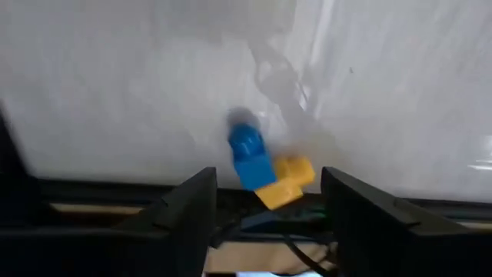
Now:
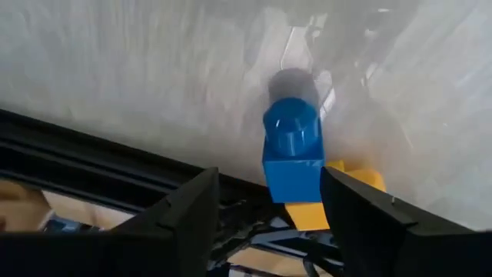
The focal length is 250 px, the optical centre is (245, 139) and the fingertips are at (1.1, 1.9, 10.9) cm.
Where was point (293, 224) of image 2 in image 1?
[265, 206]
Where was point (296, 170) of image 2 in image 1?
[256, 166]
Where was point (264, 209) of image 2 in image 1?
[246, 202]
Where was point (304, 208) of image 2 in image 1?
[269, 192]
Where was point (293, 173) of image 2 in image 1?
[254, 168]
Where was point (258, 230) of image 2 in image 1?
[245, 216]
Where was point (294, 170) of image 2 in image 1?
[255, 166]
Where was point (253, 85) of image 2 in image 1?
[217, 121]
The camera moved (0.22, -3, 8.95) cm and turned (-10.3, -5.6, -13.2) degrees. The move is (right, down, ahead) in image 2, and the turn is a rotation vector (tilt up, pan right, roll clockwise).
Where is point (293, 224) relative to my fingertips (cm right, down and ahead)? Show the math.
Match in image 1: (265, 206)
Lens distortion: small
Corrected for the turn = (265, 206) rotated by (10.3, 5.6, 13.2) degrees = (278, 166)
Disparity in y = 166 − 224 = -58 px
Pixels from centre = 166 − 139 = 27 px
Depth = (focal length × move down − pixels from centre × move ahead) / disparity = (250 × (-3) − 27 × 8.95) / (-58) = (-750 − 241.65) / (-58) = -991.65 / (-58) = 17.1 cm
Right of the camera = (x − centre x) × depth / focal length = (293 − 245) × 17.1 / 250 = 3.3 cm
Down from the camera = (y − centre y) × depth / focal length = (224 − 139) × 17.1 / 250 = 5.8 cm
From the fingertips = (right, down, depth) − fingertips = (3.3, 5.8, 17.1) − (1.1, 1.9, 10.9) = (2.2, 3.9, 6.2) cm
Would the fingertips close on that exact spot? no
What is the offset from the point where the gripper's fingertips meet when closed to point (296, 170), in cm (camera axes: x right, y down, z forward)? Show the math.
Match in image 1: (256, 166)
Lens distortion: small
Corrected for the turn = (256, 166) rotated by (10.3, 5.6, 13.2) degrees = (279, 126)
Disparity in y = 126 − 170 = -44 px
Pixels from centre = 126 − 139 = -13 px
Depth = (focal length × move down − pixels from centre × move ahead) / disparity = (250 × (-3) − (-13) × 8.95) / (-44) = (-750 − (-116.35)) / (-44) = -633.65 / (-44) = 14.4 cm
Right of the camera = (x − centre x) × depth / focal length = (296 − 245) × 14.4 / 250 = 2.9 cm
Down from the camera = (y − centre y) × depth / focal length = (170 − 139) × 14.4 / 250 = 1.8 cm
From the fingertips = (right, down, depth) − fingertips = (2.9, 1.8, 14.4) − (1.1, 1.9, 10.9) = (1.8, -0.1, 3.5) cm
Would the fingertips close on that exact spot? no
